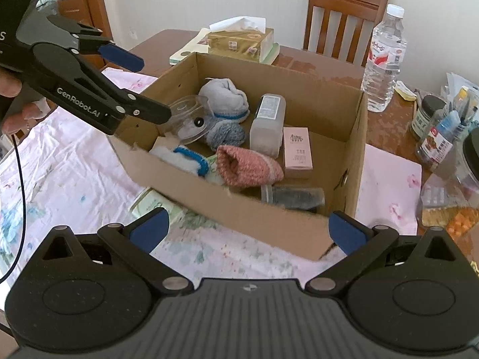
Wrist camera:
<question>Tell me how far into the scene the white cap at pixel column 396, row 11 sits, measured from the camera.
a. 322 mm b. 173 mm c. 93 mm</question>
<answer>a.</answer>
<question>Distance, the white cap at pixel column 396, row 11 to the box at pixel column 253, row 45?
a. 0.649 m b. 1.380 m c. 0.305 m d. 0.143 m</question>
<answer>c.</answer>
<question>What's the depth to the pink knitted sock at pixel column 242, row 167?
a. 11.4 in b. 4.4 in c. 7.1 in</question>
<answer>a.</answer>
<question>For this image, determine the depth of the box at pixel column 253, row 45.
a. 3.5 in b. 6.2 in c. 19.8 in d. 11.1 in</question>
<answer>c.</answer>
